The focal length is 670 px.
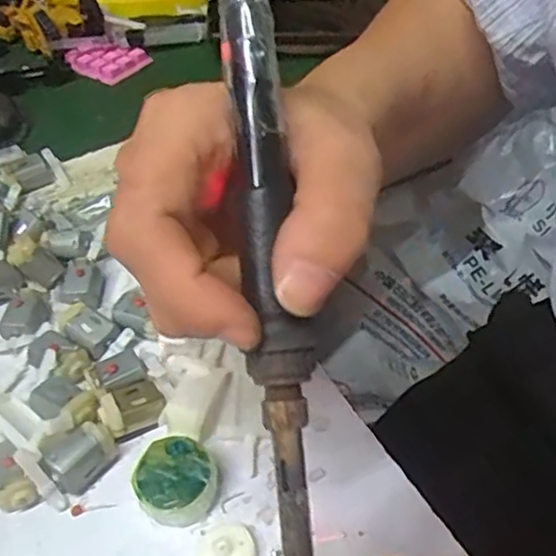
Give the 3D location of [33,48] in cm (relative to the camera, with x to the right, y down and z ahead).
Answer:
(-20.4, -19.2, 55.8)

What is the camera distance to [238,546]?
25.7cm

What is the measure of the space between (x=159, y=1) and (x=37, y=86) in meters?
0.151

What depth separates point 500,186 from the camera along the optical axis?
75.4cm

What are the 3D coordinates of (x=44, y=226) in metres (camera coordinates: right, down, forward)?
(-0.132, -0.029, 0.376)

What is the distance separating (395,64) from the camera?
0.295 metres

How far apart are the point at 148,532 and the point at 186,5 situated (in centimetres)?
48.4

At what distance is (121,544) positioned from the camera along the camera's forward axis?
26.5 centimetres

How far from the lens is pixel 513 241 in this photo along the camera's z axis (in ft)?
2.600

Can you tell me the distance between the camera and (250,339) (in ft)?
0.566

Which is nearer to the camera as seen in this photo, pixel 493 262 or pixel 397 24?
pixel 397 24

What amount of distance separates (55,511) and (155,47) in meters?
0.401

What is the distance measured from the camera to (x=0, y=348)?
0.335m

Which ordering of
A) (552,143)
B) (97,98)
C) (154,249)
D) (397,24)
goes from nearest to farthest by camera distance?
(154,249)
(397,24)
(97,98)
(552,143)

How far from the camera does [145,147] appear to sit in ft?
0.582

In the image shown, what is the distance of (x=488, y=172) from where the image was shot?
75.1 centimetres

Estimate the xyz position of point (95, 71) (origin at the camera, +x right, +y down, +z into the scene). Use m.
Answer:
(-0.146, -0.164, 0.532)

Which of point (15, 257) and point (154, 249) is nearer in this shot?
point (154, 249)

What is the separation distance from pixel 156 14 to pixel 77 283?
34.0 centimetres

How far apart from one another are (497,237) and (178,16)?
1.419 ft

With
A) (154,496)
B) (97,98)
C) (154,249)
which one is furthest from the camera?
(97,98)

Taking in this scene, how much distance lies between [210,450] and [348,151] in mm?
161

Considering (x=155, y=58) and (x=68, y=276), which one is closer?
(x=68, y=276)
